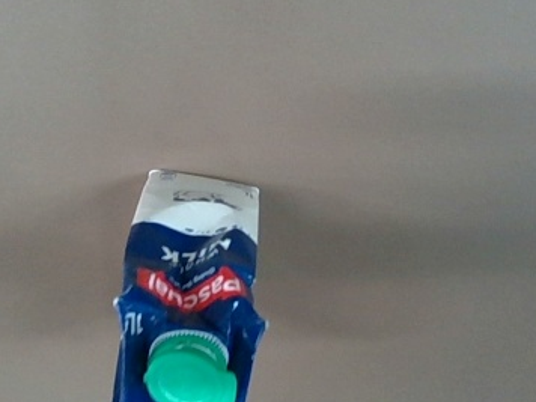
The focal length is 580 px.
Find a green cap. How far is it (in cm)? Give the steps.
Location: (190, 380)
Edges: (146, 373), (232, 373)
Size in the image = 232 - 146 = 86 px
Actual size ≈ 3.2 cm
Distance = focal length * actual size / size in the image = 580 * 3.2 / 86 = 21.6 cm
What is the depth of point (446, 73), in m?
0.363
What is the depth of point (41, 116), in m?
0.380
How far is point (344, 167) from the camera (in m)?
0.387
